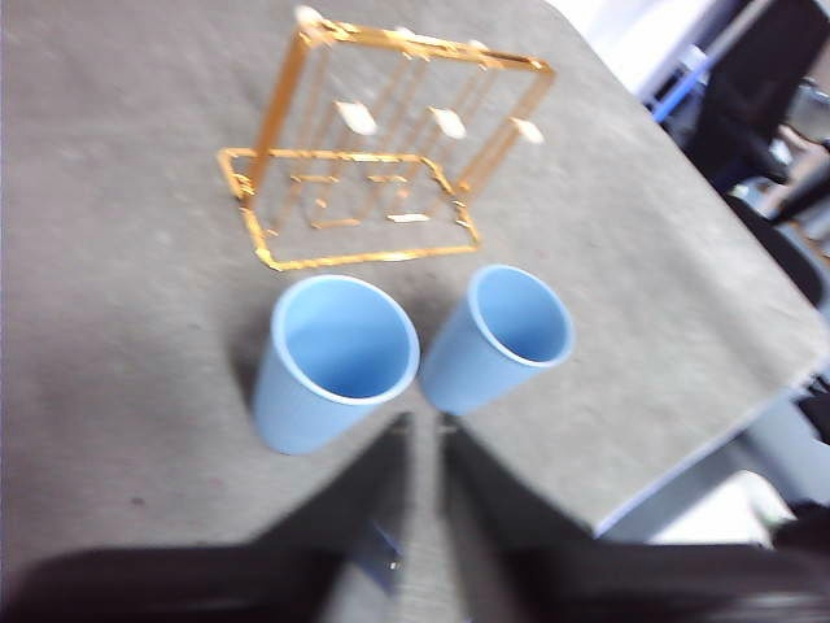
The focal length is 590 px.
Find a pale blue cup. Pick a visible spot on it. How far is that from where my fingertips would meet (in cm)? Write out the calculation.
Where the fingertips would meet: pixel (424, 431), depth ≈ 13.3 cm
Pale blue cup: pixel (341, 356), depth ≈ 39.1 cm
Ahead = object depth - fingertip depth = 39.1 - 13.3 = 25.8 cm
Right of the fingertips ≈ -5.5 cm
Down from the fingertips ≈ 0.2 cm
Distance = √(ahead² + right² + down²) = √(25.8² + (-5.5)² + 0.2²) = 26.4 cm
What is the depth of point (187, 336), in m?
0.40
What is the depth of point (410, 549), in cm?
39.0
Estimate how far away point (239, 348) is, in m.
0.42
